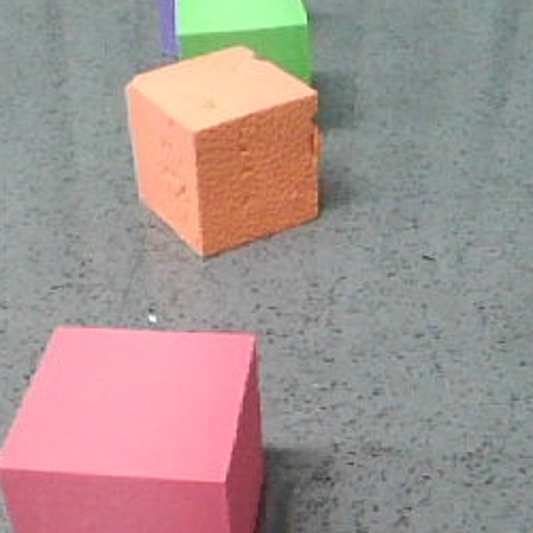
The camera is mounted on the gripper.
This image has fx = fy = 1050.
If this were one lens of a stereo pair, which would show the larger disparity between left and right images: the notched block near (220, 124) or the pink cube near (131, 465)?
the pink cube
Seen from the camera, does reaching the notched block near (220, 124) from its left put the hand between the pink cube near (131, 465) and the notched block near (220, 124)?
yes
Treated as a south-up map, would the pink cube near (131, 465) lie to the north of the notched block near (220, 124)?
yes
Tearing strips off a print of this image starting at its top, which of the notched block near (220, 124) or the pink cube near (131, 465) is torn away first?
the notched block
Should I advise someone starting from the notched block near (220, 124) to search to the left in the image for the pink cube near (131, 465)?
yes
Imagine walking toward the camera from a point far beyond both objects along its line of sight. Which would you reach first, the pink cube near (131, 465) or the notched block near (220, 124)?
the notched block
